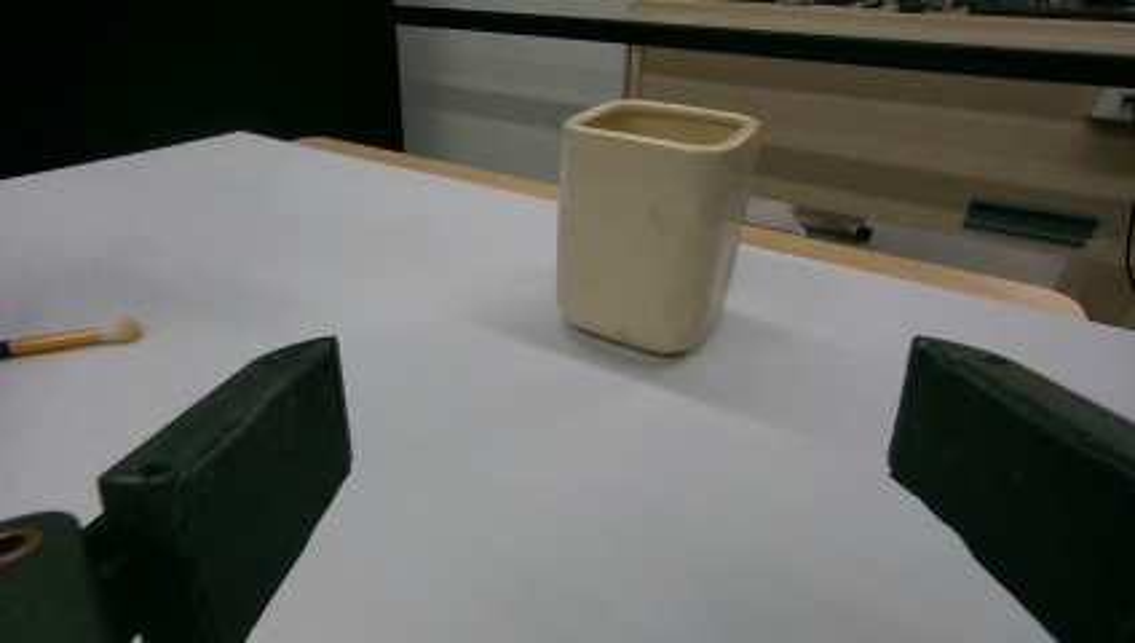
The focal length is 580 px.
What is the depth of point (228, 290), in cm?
34.2
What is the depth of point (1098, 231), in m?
1.121
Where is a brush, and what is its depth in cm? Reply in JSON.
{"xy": [73, 336], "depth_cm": 28.4}
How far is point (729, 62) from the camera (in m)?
1.327
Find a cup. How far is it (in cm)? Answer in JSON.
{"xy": [657, 223], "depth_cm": 25.6}
